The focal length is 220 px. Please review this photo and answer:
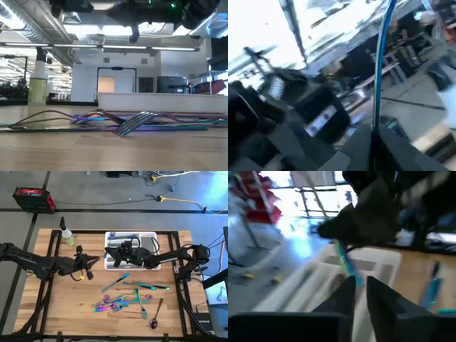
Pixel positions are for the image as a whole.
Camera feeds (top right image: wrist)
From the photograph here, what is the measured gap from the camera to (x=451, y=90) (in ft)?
1.322

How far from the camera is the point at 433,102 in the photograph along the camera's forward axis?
3470 millimetres

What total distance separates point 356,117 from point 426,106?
6.080 feet

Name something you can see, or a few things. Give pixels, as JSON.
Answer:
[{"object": "thin teal utensil", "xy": [379, 56]}]

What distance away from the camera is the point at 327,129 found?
226 mm

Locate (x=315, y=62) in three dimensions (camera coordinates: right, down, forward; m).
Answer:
(-0.531, -0.466, 4.561)

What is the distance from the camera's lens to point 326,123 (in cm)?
22.7

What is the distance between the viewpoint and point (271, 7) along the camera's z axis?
11.140 feet

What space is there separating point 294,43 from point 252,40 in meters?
0.796

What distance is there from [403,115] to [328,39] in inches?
85.94

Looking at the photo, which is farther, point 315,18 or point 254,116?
point 315,18

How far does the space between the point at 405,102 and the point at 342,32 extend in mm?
1967

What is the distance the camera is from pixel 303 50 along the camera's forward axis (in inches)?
177.91

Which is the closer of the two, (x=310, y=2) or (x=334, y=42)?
(x=310, y=2)

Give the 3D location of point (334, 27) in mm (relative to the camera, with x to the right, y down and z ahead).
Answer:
(-158, -1201, 4581)

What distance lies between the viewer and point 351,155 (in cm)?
7.0

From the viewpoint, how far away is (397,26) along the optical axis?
451.1 cm

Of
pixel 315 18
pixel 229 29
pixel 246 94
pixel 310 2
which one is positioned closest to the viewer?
pixel 246 94
